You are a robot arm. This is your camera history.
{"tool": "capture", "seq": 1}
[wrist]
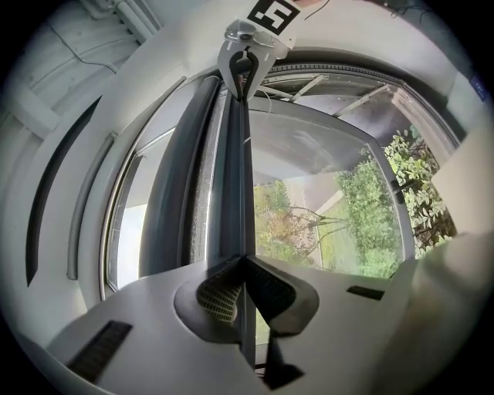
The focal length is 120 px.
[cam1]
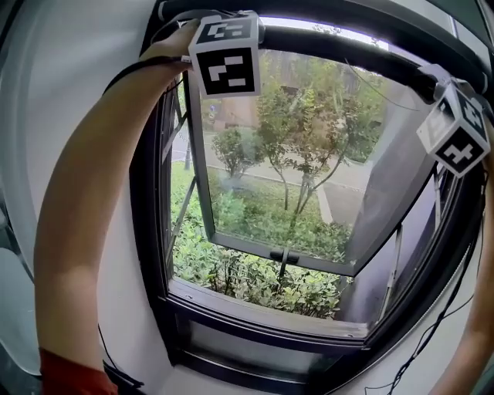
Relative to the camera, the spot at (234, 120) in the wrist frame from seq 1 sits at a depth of 16 centimeters.
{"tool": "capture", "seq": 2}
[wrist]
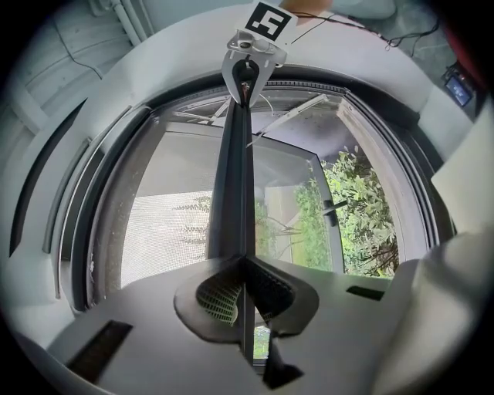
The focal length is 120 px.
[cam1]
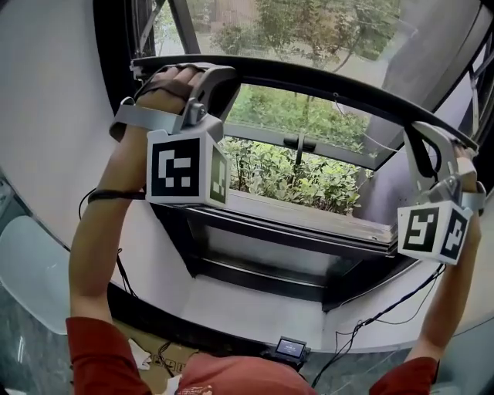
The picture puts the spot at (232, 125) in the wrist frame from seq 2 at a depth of 16 centimeters.
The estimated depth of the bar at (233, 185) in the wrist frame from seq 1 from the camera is 13 centimeters.
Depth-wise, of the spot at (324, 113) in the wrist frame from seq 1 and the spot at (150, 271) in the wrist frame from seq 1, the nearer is the spot at (150, 271) in the wrist frame from seq 1.
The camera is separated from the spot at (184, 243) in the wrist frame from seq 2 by 28 centimeters.
